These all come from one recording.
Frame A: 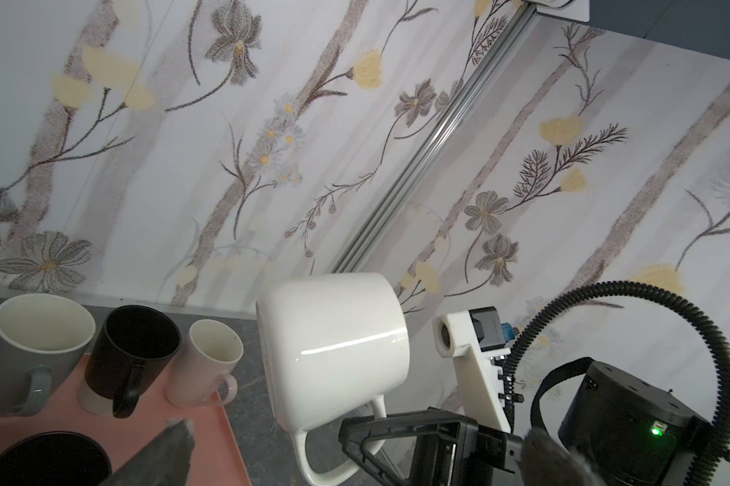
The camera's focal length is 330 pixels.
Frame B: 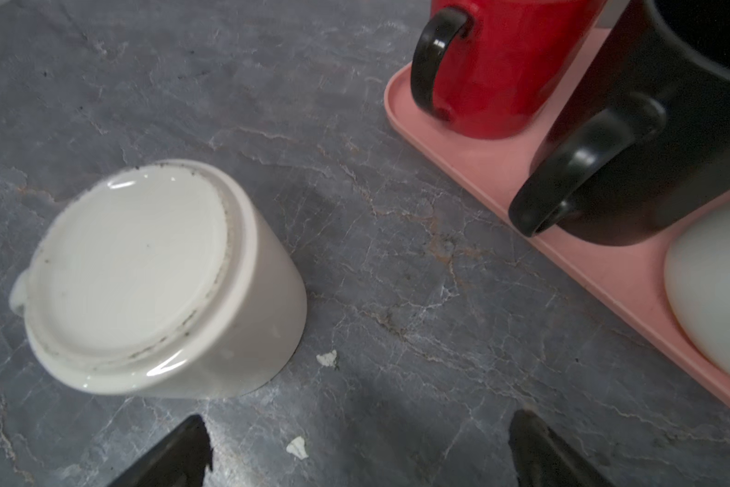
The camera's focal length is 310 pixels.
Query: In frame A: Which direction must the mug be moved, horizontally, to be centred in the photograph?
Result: Right
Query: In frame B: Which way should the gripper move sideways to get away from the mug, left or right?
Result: Left
